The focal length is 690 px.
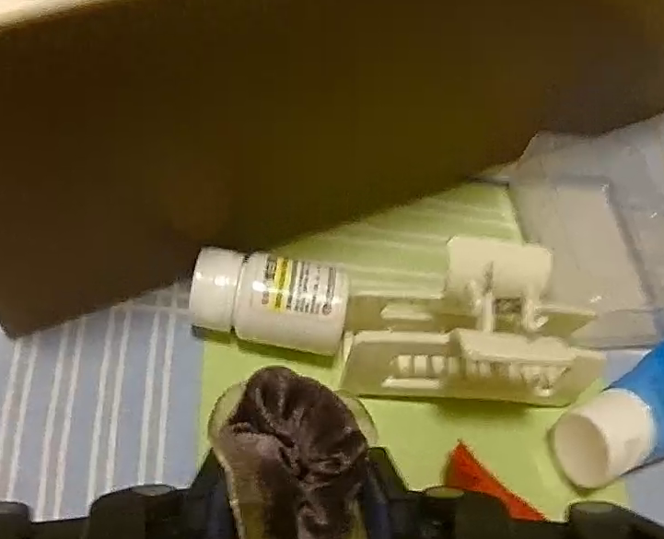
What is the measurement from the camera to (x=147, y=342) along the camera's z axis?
0.703 ft

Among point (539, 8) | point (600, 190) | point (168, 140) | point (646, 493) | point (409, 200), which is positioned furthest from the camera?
point (600, 190)

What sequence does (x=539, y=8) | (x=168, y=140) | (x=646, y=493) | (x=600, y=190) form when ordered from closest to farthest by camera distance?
1. (x=168, y=140)
2. (x=539, y=8)
3. (x=646, y=493)
4. (x=600, y=190)

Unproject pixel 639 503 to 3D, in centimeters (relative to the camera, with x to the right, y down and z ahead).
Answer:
(11.1, 8.3, 21.9)

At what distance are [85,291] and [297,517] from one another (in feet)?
0.345

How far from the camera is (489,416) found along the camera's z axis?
0.226 meters

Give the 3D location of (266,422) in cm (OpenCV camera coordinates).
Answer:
(-1.4, 3.3, 14.6)

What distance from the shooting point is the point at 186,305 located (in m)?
0.225

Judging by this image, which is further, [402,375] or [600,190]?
[600,190]

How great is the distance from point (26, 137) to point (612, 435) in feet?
0.606

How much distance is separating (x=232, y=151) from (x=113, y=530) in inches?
4.62

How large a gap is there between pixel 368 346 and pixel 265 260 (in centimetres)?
4.1

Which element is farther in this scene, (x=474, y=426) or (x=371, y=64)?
(x=474, y=426)

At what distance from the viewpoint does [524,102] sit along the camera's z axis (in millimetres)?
245

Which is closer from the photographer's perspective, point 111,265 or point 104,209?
point 104,209

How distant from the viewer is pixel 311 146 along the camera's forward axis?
0.200 meters

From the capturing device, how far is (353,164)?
0.724 feet

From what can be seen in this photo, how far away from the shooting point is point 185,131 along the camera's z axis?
0.165 m

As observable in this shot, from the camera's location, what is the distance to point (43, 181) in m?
0.152

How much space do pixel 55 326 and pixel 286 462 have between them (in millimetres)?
108

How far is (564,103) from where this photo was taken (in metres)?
0.266

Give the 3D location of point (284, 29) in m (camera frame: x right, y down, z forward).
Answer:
(-0.011, -0.055, 0.152)

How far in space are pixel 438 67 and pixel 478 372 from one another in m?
0.094
